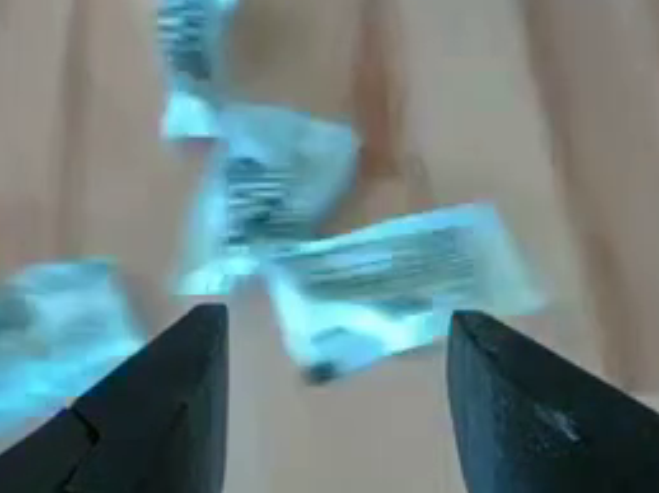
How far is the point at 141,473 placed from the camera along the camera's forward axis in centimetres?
6.8

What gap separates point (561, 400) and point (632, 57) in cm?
20.5

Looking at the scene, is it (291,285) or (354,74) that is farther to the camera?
(354,74)

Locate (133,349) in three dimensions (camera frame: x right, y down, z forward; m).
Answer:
(-0.043, 0.022, 0.177)

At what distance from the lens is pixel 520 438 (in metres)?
0.091

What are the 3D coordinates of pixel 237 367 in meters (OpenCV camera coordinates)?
(-0.021, 0.027, 0.184)

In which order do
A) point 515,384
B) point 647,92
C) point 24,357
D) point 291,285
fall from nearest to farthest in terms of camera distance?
1. point 515,384
2. point 24,357
3. point 291,285
4. point 647,92

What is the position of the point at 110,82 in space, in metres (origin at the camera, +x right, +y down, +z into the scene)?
(-0.056, -0.042, 0.206)

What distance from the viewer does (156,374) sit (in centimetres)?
8.5

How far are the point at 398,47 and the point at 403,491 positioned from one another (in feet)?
0.405

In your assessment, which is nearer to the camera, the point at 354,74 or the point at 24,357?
the point at 24,357

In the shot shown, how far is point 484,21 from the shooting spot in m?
0.251

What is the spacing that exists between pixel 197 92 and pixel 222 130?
12 mm

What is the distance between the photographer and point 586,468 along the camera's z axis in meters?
0.077

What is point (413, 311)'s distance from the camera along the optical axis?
0.197 meters

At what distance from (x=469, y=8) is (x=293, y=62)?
0.063 m

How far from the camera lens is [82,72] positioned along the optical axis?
205 mm

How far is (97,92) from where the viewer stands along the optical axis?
8.03 inches

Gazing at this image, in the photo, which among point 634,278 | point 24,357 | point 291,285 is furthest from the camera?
point 634,278

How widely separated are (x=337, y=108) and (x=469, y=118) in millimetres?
39

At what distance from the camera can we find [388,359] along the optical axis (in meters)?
0.194

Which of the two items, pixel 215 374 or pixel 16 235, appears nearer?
pixel 215 374
